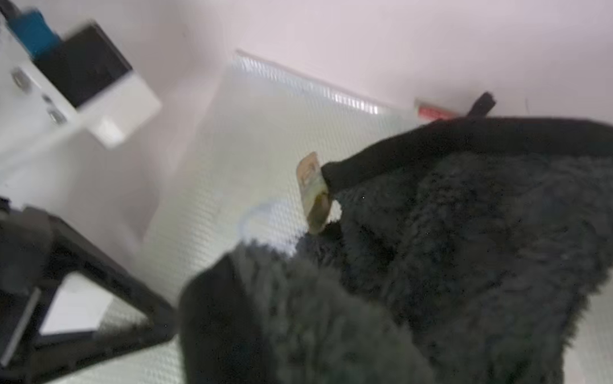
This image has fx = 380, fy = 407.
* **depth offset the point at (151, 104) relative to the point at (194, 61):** -0.057 m.
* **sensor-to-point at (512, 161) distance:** 0.076 m.
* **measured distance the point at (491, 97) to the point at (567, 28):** 0.058 m.
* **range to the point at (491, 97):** 0.204 m.
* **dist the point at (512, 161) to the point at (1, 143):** 0.199 m.
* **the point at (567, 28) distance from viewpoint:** 0.200 m.
